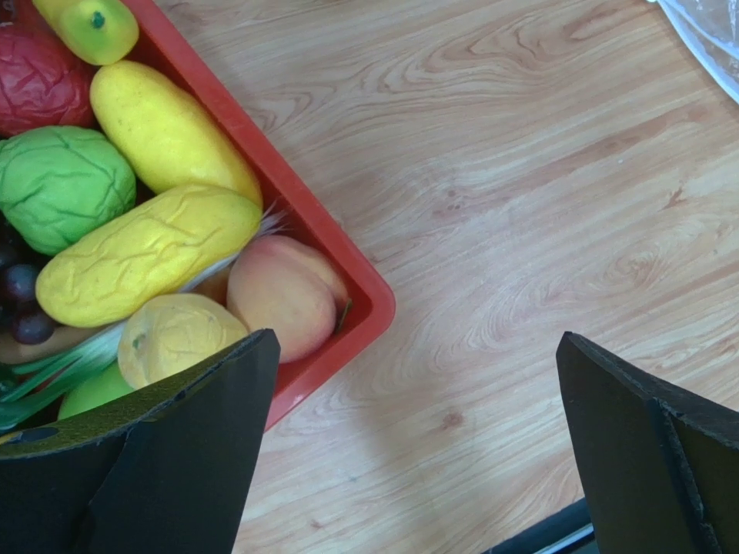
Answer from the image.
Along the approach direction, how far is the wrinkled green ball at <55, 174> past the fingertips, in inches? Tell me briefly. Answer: Estimated 4.8 inches.
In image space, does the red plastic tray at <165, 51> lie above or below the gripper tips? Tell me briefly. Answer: In the frame, the red plastic tray at <165, 51> is above the gripper tips.
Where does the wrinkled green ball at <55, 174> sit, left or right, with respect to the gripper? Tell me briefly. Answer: The wrinkled green ball at <55, 174>? left.
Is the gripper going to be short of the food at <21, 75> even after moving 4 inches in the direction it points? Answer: Yes.
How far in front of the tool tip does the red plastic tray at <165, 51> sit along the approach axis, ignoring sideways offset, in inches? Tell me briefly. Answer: I'd say 7.2 inches.
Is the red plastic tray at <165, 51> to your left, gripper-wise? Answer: Yes.
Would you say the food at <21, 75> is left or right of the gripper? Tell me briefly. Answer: Easy: left.
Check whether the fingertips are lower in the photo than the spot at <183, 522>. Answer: No.
